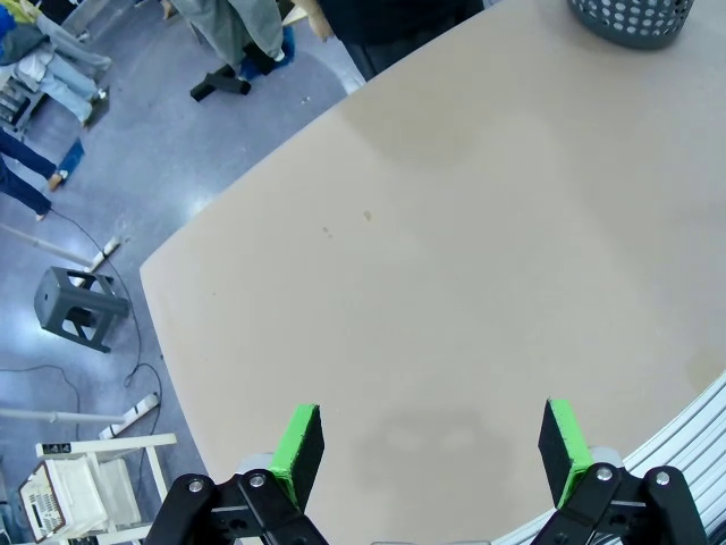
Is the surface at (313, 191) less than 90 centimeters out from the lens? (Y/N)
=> Y.
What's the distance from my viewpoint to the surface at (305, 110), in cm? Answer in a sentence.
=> Its depth is about 171.9 centimeters.
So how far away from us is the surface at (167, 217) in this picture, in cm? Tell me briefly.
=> Maybe 185.9 centimeters.
